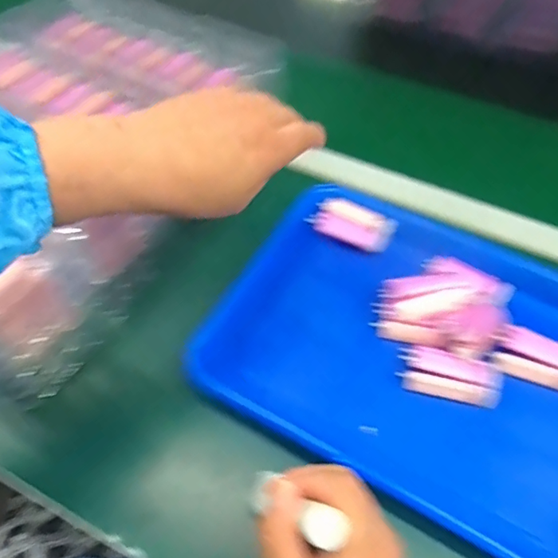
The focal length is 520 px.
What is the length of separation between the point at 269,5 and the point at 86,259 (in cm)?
83.6

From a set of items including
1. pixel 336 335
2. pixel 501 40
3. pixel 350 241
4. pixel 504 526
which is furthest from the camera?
pixel 501 40

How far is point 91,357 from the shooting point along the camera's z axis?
1.470 feet

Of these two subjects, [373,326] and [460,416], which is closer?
[460,416]

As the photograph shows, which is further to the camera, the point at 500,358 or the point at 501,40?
the point at 501,40

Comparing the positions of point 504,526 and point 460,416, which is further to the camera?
point 460,416

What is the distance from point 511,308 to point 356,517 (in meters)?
0.265

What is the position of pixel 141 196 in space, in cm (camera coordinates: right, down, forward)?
(-7.7, -4.6, 29.2)

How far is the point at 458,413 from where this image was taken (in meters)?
0.411

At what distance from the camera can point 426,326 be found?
0.437 m

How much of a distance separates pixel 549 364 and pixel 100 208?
14.26 inches

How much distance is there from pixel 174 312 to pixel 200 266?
0.187 feet

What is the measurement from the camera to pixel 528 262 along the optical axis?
487 mm

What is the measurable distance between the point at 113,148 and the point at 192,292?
11.31 inches

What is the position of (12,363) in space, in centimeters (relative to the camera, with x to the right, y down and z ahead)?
(-19.1, 6.1, 37.6)

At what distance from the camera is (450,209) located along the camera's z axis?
0.554 meters

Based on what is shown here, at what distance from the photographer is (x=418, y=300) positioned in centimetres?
44.6

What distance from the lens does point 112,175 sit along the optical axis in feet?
0.897

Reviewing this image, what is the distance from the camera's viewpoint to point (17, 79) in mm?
573

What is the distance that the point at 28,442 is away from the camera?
454 mm

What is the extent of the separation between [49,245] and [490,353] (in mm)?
365

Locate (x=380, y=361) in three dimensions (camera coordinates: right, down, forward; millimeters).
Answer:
(86, 69, 441)

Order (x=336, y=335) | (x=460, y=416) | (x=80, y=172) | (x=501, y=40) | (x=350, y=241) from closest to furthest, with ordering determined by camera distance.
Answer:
(x=80, y=172) < (x=460, y=416) < (x=336, y=335) < (x=350, y=241) < (x=501, y=40)
